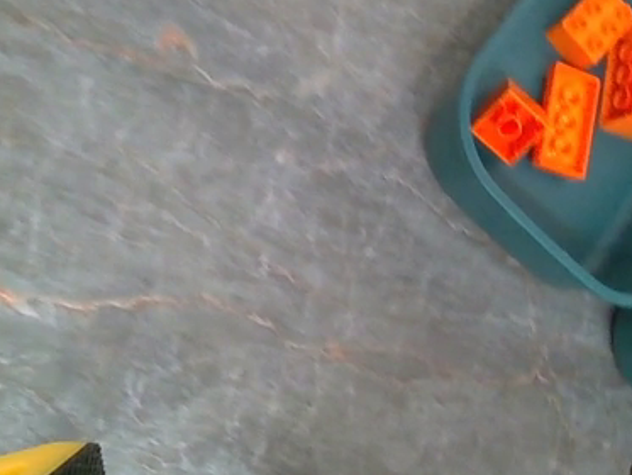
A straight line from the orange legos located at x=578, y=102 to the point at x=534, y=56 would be 3.9 centimeters long.
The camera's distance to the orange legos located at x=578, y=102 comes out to 39.0 centimeters.
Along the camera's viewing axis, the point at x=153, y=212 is 33.4 centimeters out.
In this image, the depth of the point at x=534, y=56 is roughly 40.1 centimeters.
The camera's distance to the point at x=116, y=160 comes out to 33.1 centimeters.
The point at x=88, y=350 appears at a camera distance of 32.0 centimeters.
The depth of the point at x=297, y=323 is 34.8 centimeters.
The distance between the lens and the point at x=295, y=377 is 34.6 centimeters.
